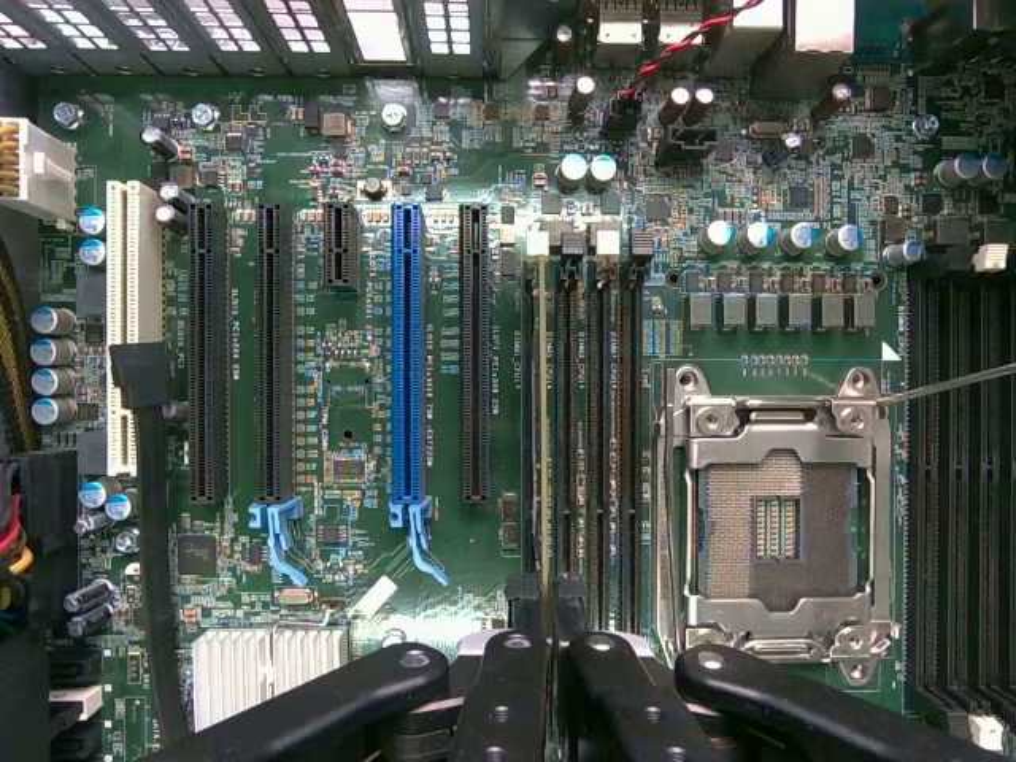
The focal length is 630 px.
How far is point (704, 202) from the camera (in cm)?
19.9
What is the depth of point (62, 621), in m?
0.184
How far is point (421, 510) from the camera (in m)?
0.185
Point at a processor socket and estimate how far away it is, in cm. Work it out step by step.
Location: (773, 499)
Edges: (658, 525), (891, 525)
Apparent size = 891 - 658 = 233 px
True size ≈ 7.6 cm
Depth = focal length · true size / apparent size = 630 · 7.6 / 233 = 20.5 cm
